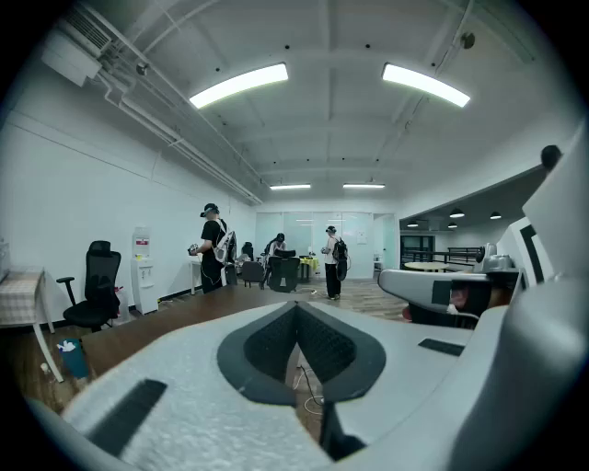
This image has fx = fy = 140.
Judging by eye, point column 249, row 261 is 2.54 meters from the camera.
Judging by eye, point column 201, row 137 is 2.35 meters from the camera.
Point column 190, row 224 has a depth from the camera of 2.57 meters.
The distance from the camera to point column 200, row 119 comes out to 1.91 meters.
The distance from the camera to point column 190, row 133 comes out to 2.07 meters.
From the lens, point column 182, row 173 is about 2.26 meters away.
The distance from the camera to point column 192, row 151 is 1.93 meters.
